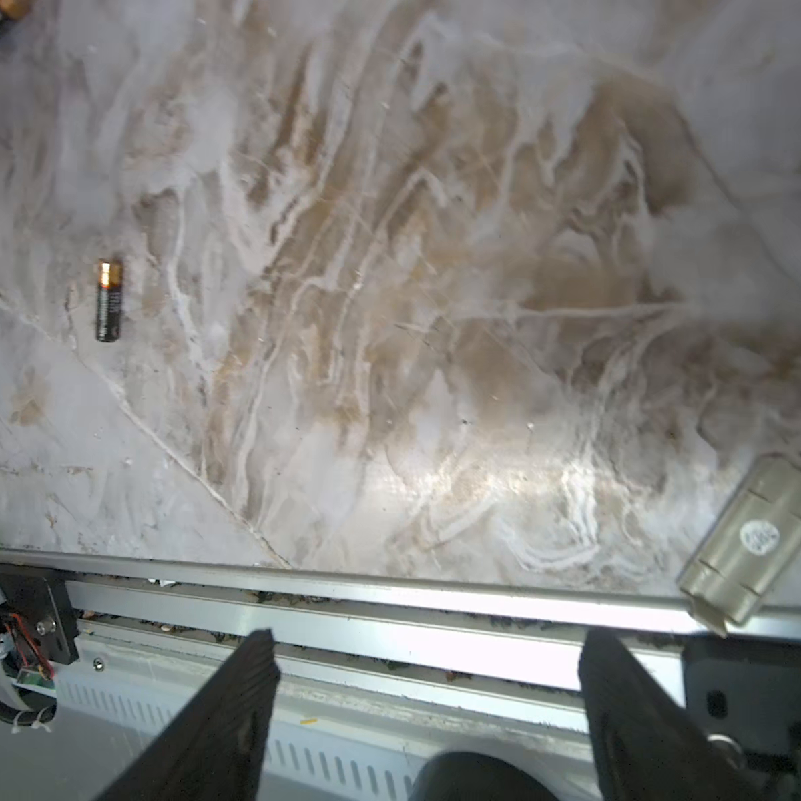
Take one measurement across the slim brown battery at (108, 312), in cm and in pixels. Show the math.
Physical size ≈ 4.3 cm
Endpoints: (108, 342), (110, 260)
Size in the image = √((110 − 108)² + (342 − 260)²) = 82 px
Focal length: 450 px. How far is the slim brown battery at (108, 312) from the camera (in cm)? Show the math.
Distance = focal length × physical size ÷ size in the image = 450 × 4.3 ÷ 82 = 23.6 cm
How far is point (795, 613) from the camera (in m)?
0.147
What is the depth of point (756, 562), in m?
0.151
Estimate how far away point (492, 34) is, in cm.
15.4
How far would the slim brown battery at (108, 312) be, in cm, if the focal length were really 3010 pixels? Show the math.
Distance = focal length × physical size ÷ size in the image = 3010 × 4.3 ÷ 82 = 157.8 cm
